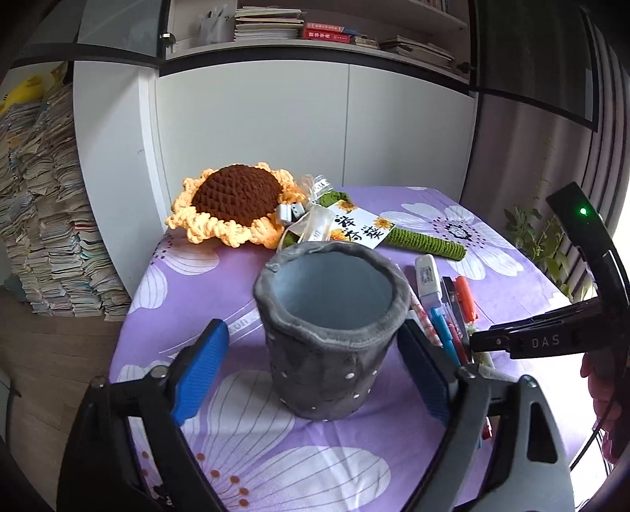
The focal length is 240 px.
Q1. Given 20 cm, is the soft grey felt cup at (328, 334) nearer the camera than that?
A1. yes

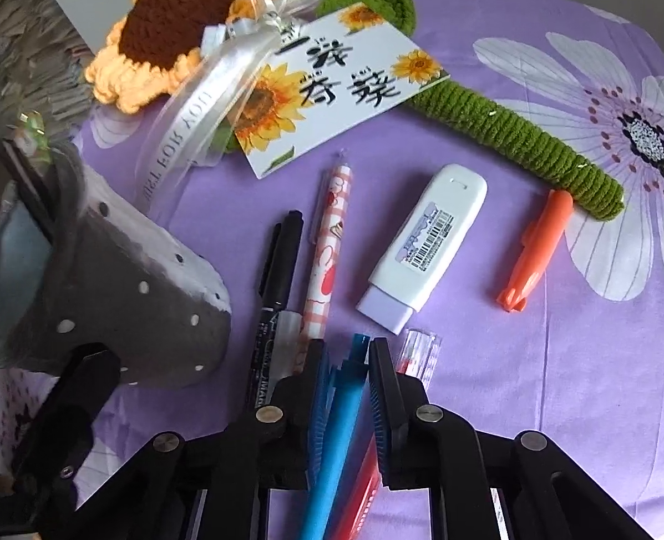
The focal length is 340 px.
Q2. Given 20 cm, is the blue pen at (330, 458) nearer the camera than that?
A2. yes

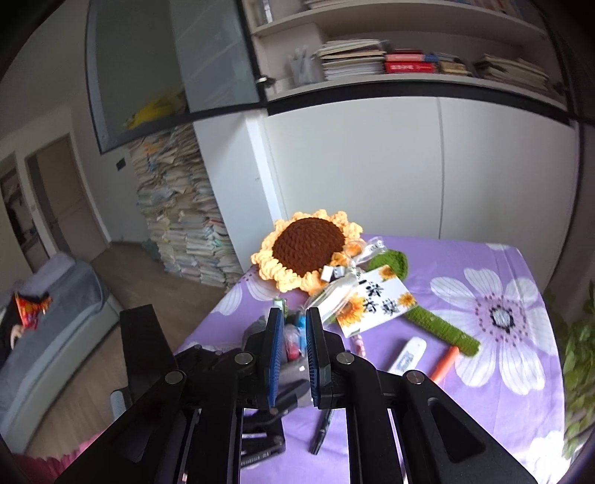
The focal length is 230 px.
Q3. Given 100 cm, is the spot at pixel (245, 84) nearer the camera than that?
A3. yes

